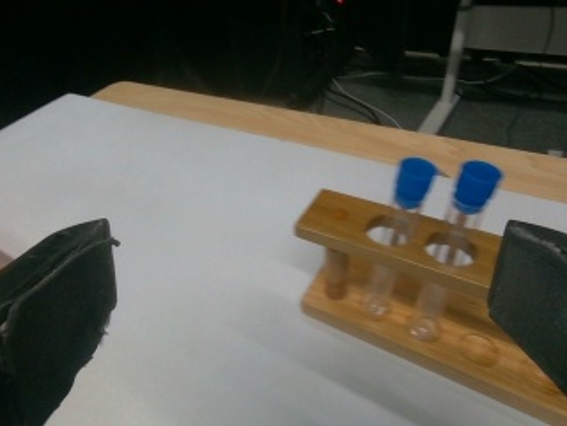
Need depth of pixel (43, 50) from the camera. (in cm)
Around 111.0 centimetres.
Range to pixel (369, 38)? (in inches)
About 75.8 inches.
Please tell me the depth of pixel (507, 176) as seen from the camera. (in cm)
About 38.2 centimetres.
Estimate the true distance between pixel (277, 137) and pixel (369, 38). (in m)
Approximately 1.697 metres.
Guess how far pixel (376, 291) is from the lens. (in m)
Pixel (376, 291) sits about 0.231 metres away.
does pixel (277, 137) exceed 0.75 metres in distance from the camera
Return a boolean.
false
